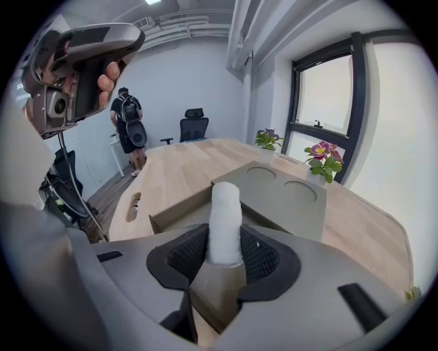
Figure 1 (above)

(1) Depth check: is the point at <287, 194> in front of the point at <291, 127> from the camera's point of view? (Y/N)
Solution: Y.
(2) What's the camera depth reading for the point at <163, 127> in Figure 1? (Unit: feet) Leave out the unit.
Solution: 7.5
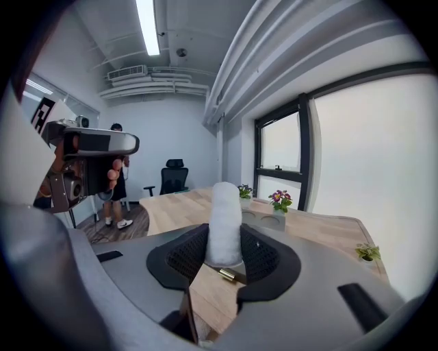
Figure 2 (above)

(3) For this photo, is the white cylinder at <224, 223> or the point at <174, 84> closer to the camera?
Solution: white cylinder at <224, 223>
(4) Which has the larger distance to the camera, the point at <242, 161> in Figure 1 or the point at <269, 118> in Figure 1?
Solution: point at <269, 118> in Figure 1
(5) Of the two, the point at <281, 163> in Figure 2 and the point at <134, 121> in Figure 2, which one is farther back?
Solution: point at <134, 121> in Figure 2
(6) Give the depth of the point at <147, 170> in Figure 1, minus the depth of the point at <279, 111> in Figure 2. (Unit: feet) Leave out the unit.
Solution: -2.4
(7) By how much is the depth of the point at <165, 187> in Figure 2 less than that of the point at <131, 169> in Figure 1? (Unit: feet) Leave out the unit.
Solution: 1.1
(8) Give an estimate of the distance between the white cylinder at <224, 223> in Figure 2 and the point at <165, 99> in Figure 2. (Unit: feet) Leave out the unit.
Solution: 11.1
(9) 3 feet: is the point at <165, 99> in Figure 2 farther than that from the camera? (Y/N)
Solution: Y.
